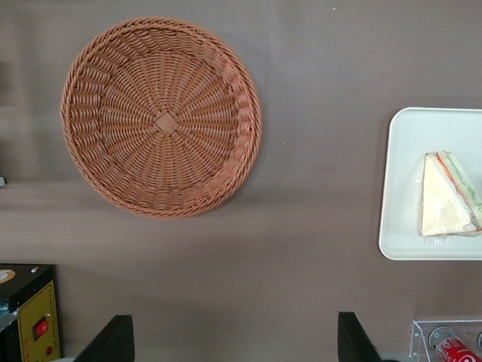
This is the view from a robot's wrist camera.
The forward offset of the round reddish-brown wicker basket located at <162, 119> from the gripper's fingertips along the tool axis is 41.4 cm.
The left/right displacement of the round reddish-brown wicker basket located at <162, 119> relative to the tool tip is 14.1 cm left.
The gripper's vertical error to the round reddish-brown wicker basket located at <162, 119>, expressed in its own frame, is 10.0 cm up.
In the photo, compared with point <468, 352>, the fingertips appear higher.
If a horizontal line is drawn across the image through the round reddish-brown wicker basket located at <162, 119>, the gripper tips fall below it.
